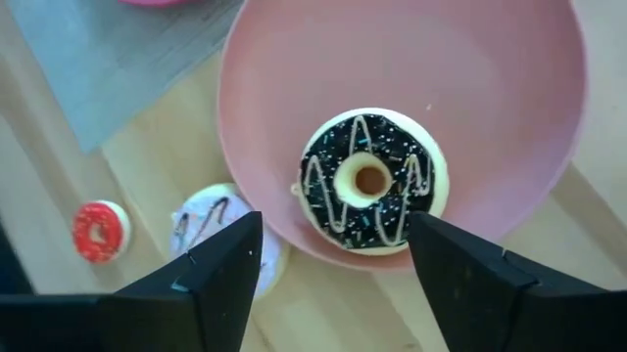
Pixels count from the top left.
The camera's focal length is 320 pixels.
Question: What depth would a depth sensor at the camera report for the chocolate donut at (370, 181)?
Answer: ~18.1cm

Question: In this photo, does the pink donut at (209, 219) lie less than 37cm from the point the shot was taken from? True or false?
Answer: true

Question: If I'm looking through this camera, how far away is the surface at (504, 140)?
Answer: ~17.4cm

Question: Need the closer of the plate at (490, 116) and the surface at (123, 233) to the camera.
Answer: the plate at (490, 116)

